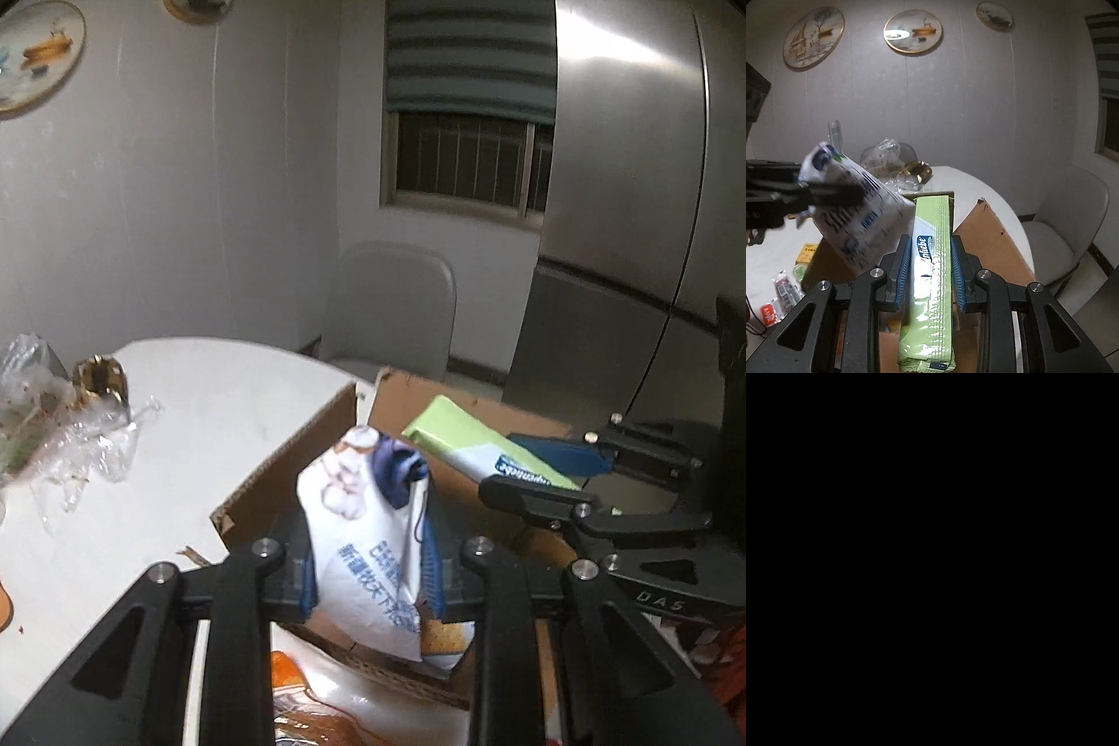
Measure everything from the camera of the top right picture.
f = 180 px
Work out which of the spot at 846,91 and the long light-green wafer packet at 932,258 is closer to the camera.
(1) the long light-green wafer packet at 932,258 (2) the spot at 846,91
1
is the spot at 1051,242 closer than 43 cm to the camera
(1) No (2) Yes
1
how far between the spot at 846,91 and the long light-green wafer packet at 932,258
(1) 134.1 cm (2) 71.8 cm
1
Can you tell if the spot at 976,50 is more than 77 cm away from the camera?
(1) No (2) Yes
2
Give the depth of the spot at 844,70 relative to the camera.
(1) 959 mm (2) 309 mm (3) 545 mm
1
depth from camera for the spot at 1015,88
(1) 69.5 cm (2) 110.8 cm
2
